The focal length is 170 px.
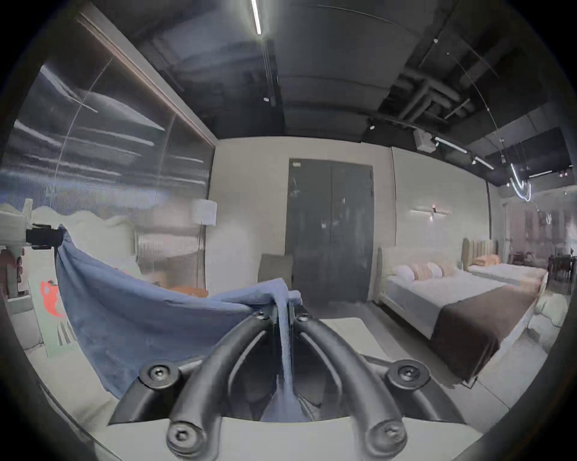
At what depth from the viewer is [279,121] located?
2688 millimetres

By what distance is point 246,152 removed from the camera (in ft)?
8.90

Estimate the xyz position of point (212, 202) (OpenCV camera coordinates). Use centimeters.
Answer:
(-95.5, -36.7, 199.5)

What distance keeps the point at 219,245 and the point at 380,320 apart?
268.9 cm

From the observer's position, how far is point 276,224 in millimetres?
2670

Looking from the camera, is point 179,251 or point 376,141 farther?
point 376,141

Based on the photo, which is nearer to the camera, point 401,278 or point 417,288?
point 417,288

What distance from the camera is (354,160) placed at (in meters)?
2.64

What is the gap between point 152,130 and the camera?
4.124 ft

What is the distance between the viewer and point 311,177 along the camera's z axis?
8.752 feet

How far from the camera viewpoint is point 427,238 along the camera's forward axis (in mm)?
2521

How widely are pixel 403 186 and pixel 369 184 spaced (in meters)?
0.71

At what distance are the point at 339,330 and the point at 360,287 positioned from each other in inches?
77.87

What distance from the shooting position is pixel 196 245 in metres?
2.44

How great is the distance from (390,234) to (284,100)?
2.65m

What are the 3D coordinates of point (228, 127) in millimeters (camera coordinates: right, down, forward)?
(-1151, -2005, 2754)

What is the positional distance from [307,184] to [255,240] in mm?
1219

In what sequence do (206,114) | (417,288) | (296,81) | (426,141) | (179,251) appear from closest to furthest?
(296,81) → (417,288) → (179,251) → (426,141) → (206,114)

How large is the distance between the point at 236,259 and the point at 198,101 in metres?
3.34

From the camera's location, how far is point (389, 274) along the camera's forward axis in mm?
2315

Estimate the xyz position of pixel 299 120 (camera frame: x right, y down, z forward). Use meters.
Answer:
(0.162, -1.702, 2.252)

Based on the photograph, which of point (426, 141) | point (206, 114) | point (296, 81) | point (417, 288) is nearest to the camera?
point (296, 81)
